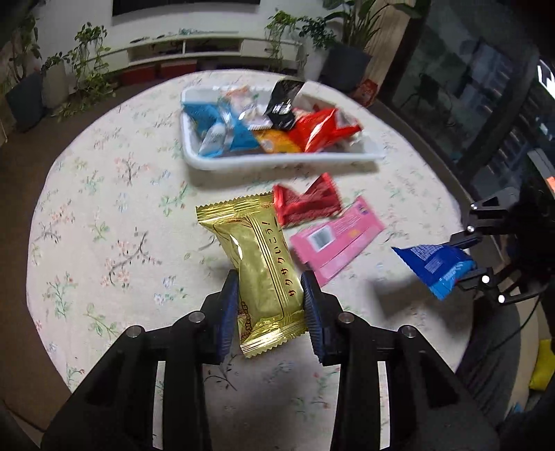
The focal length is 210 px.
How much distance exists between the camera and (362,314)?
0.561ft

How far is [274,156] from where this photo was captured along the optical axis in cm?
21.8

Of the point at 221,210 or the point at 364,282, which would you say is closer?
the point at 221,210

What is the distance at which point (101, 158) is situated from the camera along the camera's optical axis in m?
0.21

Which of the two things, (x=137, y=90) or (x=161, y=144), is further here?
(x=137, y=90)

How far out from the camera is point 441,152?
1.69 meters

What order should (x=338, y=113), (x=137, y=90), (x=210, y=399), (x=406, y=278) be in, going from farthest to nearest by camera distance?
1. (x=137, y=90)
2. (x=338, y=113)
3. (x=406, y=278)
4. (x=210, y=399)

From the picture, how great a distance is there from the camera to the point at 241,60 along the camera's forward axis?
60.49 inches

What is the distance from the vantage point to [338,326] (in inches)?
3.02

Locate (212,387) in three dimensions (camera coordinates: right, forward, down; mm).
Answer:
(-43, 119, 121)

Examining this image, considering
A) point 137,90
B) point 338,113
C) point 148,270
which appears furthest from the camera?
point 137,90

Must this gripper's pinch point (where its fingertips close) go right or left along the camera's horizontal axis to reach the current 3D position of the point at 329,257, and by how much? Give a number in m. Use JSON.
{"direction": "right", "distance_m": 0.052}

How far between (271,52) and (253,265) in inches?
81.65

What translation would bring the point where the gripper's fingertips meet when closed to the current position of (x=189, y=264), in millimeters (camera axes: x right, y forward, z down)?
(-69, 40, 0)

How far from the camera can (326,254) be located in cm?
18.2

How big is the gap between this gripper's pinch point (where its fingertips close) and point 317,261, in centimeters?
6.1

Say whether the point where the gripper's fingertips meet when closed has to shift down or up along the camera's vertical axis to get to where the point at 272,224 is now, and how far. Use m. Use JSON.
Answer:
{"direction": "up", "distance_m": 0.034}

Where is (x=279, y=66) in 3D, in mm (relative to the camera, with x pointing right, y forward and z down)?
(75, 1645, -1484)

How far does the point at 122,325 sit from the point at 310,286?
0.485ft

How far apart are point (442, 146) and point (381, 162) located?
2.29 m

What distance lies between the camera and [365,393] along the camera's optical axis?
42 mm

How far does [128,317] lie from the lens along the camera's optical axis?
0.13 metres

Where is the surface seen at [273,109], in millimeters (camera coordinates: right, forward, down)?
(4, 273, -159)

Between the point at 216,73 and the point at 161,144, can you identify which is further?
the point at 216,73

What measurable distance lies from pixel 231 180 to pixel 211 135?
0.06m

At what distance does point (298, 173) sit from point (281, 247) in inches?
6.26

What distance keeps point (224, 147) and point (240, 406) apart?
9.67 inches
